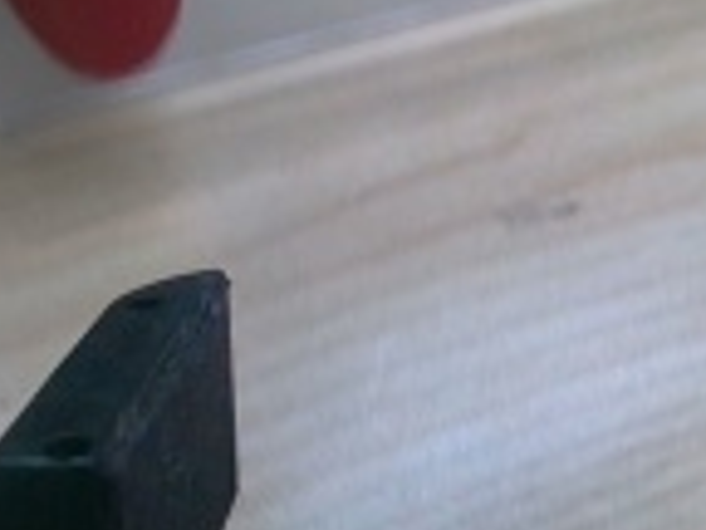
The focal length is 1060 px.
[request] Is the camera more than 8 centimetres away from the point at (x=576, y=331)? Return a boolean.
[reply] true
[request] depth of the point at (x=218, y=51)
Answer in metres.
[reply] 0.219 metres
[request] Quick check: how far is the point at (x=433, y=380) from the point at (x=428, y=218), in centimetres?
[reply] 3.7 centimetres
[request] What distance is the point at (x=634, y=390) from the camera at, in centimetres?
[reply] 18.7 centimetres
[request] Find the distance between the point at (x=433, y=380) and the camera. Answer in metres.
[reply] 0.182 metres
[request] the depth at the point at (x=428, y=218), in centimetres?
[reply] 20.6 centimetres
